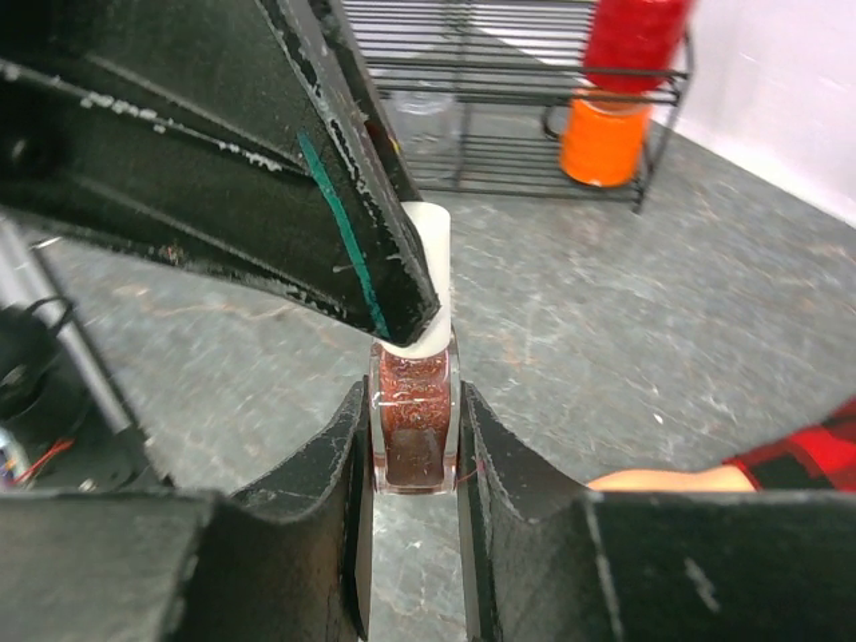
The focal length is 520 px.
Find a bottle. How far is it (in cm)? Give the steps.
Pixel: (415, 380)
Opposite edges: (372, 347), (456, 347)
Apparent span = 456 - 372 = 84 px
Actual span: about 1.9 cm
Depth = focal length * actual span / apparent span = 520 * 1.9 / 84 = 11.8 cm
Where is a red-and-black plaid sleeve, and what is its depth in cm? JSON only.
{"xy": [816, 458], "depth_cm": 37.7}
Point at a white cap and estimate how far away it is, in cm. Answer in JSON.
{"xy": [432, 221], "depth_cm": 10.1}
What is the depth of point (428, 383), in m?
0.112
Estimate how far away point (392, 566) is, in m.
0.396
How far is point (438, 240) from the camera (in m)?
0.101
